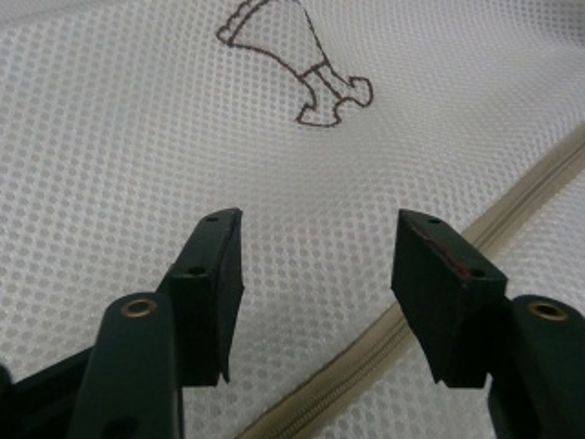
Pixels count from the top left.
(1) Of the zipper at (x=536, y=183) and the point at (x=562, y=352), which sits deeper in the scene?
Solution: The zipper at (x=536, y=183).
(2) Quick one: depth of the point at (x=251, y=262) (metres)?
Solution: 0.153 m.
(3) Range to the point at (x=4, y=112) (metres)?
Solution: 0.151 m.
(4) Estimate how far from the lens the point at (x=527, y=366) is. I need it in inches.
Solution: 2.6 in.
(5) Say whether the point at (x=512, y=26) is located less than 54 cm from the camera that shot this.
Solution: Yes.
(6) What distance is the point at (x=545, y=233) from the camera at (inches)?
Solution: 7.0 in.
